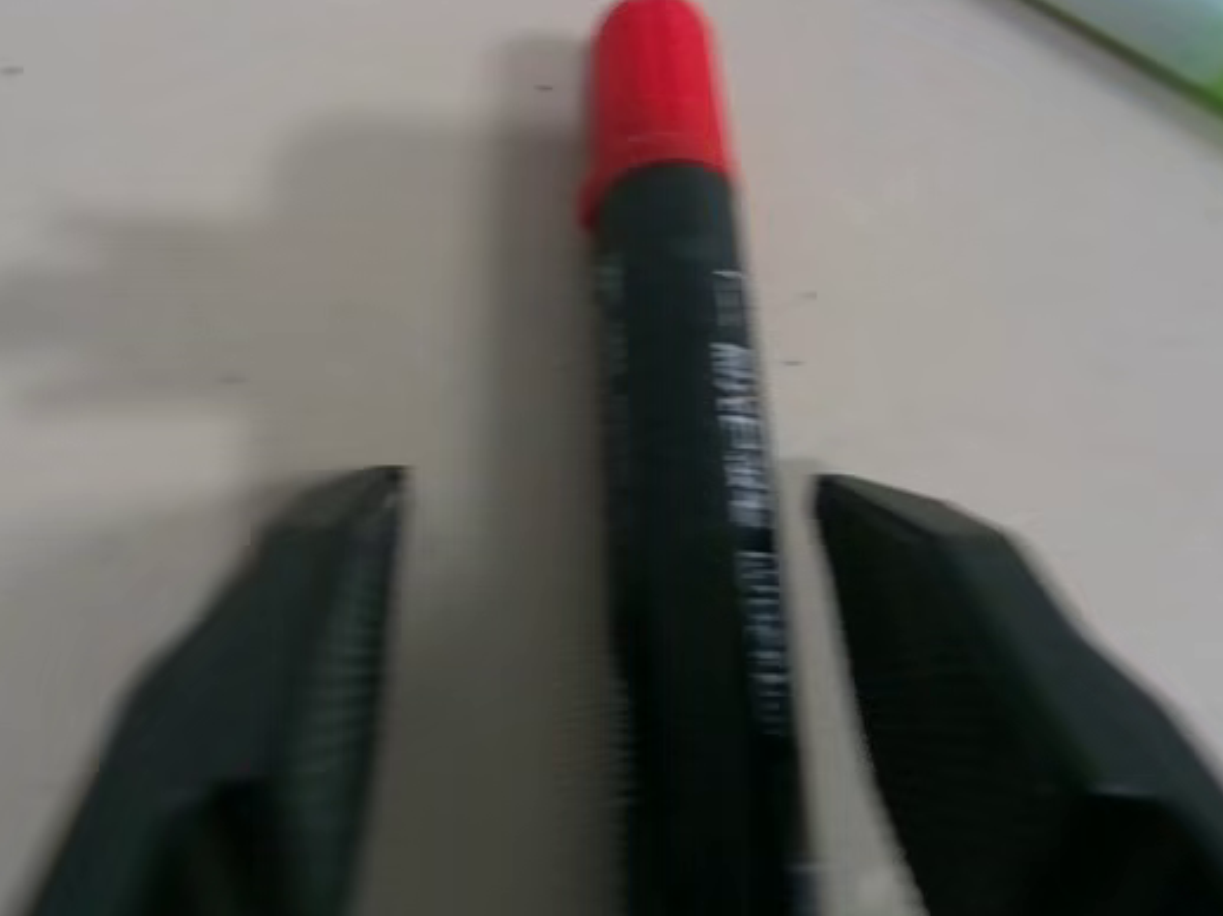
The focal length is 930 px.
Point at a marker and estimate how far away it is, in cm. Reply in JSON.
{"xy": [718, 869], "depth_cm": 7.9}
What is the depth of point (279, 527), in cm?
8.4
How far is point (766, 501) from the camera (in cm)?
9.6
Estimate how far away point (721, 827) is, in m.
0.081
